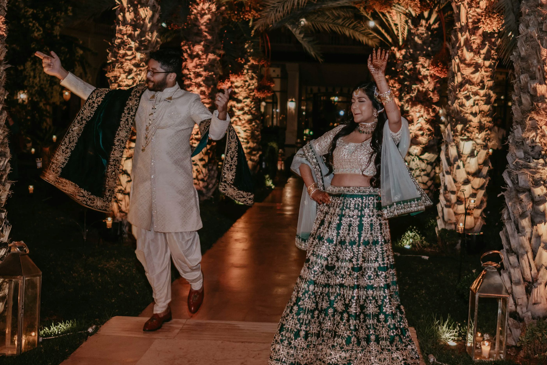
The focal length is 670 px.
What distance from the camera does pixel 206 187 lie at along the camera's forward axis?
14.4 m

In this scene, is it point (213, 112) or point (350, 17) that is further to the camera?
point (350, 17)

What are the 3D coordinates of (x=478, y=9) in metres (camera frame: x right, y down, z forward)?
(2.93, -2.47, 9.57)

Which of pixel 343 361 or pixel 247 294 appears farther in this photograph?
pixel 247 294

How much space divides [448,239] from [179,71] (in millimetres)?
5585

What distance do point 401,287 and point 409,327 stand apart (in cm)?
164

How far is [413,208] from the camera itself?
457 centimetres

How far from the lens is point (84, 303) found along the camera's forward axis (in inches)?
255

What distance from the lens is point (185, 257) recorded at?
5473mm

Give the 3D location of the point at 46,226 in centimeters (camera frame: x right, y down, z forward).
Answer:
(-364, 71, 1080)

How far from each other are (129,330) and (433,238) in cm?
573

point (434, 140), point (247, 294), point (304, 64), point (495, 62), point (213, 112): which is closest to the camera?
point (213, 112)

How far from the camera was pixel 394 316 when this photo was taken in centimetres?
441

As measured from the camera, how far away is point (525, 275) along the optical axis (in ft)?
17.2

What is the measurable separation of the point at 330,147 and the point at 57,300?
337 cm

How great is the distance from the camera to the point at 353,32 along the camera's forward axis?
19.4 m

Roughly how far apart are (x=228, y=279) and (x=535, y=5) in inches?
164

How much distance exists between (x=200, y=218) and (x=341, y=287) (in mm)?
1439

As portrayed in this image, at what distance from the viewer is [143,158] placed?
209 inches

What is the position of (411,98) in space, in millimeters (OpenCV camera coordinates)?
(2986, -1815, 14515)

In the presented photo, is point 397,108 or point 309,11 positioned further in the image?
point 309,11

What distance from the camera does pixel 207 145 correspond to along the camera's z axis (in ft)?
47.7

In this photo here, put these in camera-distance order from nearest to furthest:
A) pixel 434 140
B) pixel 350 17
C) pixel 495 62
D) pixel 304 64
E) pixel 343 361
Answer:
pixel 343 361, pixel 495 62, pixel 434 140, pixel 350 17, pixel 304 64
